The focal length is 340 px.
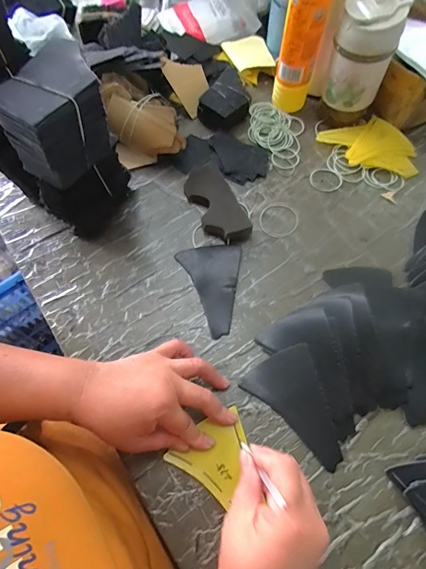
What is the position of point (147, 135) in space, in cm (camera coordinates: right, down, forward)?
(-9.1, -20.5, 47.4)

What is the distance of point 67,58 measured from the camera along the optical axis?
1.072 feet

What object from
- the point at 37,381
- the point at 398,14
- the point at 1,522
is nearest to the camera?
the point at 1,522

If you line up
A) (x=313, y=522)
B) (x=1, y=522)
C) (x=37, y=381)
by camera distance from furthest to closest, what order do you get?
1. (x=37, y=381)
2. (x=313, y=522)
3. (x=1, y=522)

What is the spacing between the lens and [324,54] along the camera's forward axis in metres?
0.496

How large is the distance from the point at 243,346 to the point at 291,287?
3.86 inches

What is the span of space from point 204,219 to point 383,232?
0.242 metres

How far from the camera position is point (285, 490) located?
0.242 m

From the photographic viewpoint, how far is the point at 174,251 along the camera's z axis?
45.6cm

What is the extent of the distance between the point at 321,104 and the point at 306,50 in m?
0.102

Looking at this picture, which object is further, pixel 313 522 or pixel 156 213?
pixel 156 213

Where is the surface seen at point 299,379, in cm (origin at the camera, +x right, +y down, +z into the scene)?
(9.5, 10.4, 37.7)

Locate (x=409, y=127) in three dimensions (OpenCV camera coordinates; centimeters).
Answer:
(31.1, -24.8, 54.2)

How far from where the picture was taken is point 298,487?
245mm

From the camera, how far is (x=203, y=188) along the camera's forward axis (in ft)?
1.577

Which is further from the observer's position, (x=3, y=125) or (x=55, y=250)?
(x=55, y=250)

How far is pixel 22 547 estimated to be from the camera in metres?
0.195

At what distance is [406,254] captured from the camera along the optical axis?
1.466 feet

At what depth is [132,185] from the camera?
49.9cm

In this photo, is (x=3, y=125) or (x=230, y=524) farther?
(x=3, y=125)

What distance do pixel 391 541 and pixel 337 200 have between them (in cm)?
39.6

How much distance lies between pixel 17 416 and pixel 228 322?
23.4 cm

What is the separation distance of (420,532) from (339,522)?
0.075 metres
